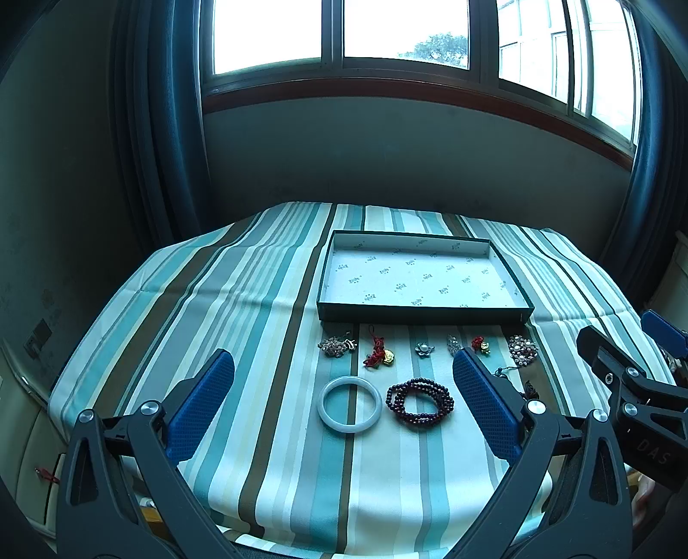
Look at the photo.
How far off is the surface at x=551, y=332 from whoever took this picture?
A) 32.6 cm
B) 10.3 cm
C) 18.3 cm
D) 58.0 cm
A
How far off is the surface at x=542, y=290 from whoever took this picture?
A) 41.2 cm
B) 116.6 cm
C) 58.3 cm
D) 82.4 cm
A
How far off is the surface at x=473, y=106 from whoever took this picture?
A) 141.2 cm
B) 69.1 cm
B
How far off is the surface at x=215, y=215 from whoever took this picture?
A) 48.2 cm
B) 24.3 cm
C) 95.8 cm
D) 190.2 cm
C
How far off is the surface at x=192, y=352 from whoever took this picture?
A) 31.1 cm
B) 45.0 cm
A
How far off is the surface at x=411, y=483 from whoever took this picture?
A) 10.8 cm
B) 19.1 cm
B
